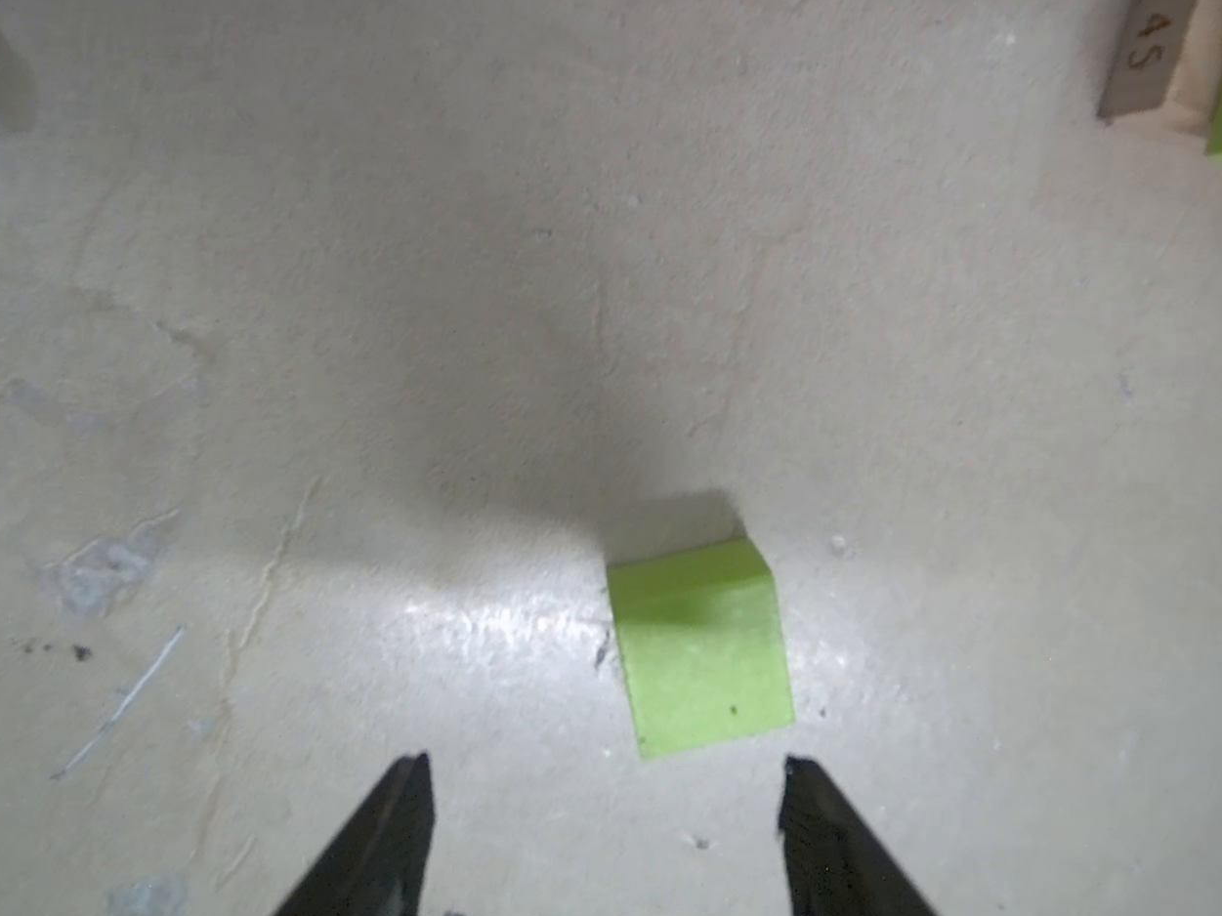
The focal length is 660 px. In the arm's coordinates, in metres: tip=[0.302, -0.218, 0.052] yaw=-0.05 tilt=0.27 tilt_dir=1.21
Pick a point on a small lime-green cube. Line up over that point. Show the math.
Small lime-green cube: pixel (701, 652)
Going straight down, the gripper lands at: (585, 588)
Error right in the picture: about 0.020 m
Error up in the picture: about -0.005 m
Picture right, in the arm's axes = (cos(yaw), sin(yaw)) = (cos(-0.05), sin(-0.05)) = (0.999, -0.050)
Picture up, in the arm's axes = (-sin(yaw), cos(yaw)) = (0.050, 0.999)
Move = error right * picture right + error up * picture up = 0.020 * (0.999, -0.050) + (-0.005) * (0.050, 0.999) = (0.020, -0.006) m
Goal = tip + move = (0.302, -0.218) + (0.020, -0.006) = (0.322, -0.224) m
Length of the move = sqrt(0.020^2 + (-0.006)^2) = 0.021 m
Lined up before the move (within 0.02 m)? 0.021 >= 0.02, so no
